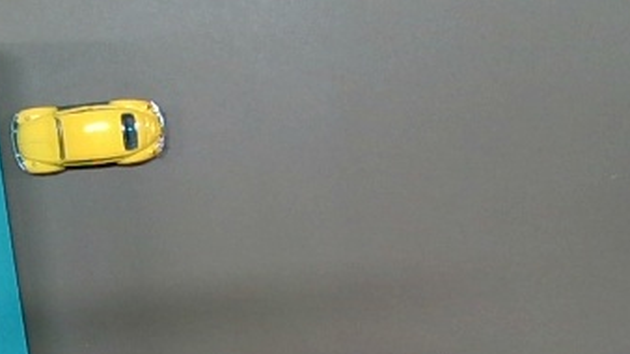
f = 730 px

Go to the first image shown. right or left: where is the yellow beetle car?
left
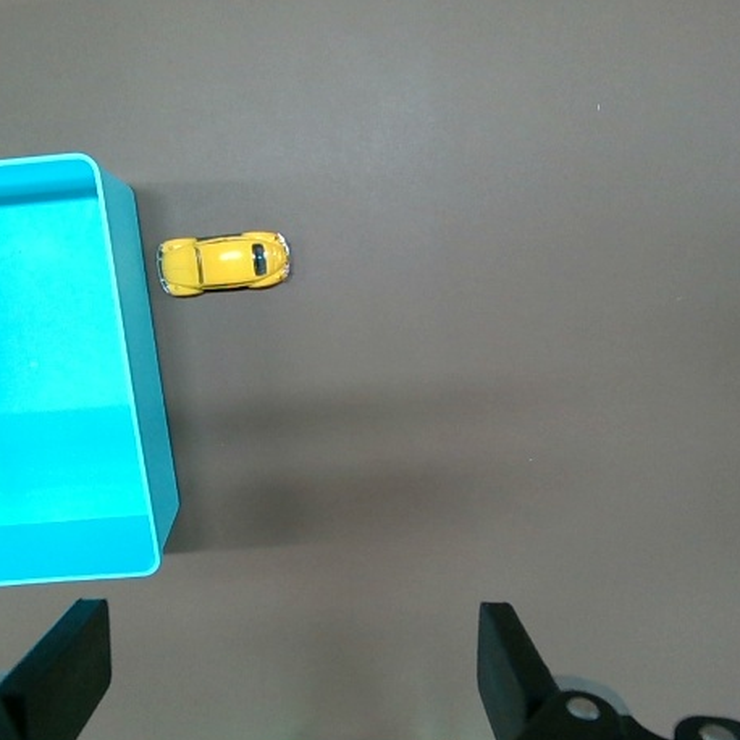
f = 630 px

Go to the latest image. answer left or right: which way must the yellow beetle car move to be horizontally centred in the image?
right
